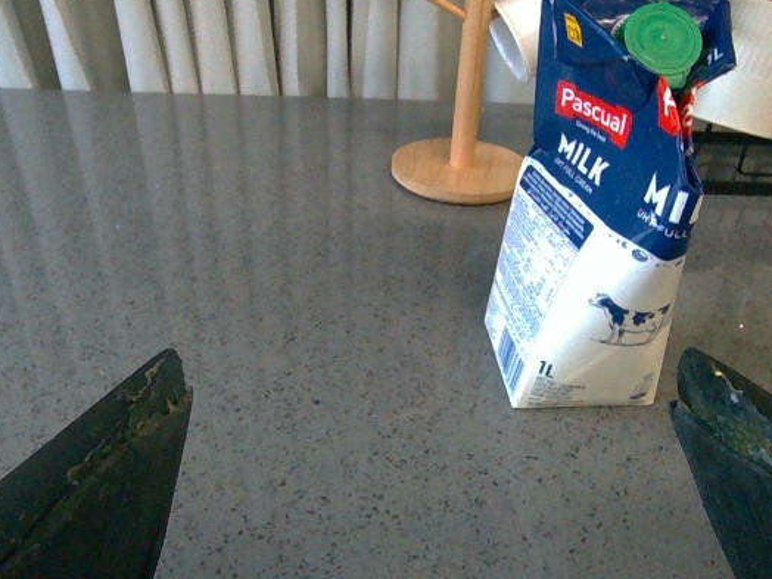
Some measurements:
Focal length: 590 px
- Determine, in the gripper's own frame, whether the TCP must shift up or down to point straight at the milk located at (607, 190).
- Move down.
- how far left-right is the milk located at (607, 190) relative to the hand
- 9.0 cm to the right, roughly.
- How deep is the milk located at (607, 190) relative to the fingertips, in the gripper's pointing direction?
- 14.1 cm forward.
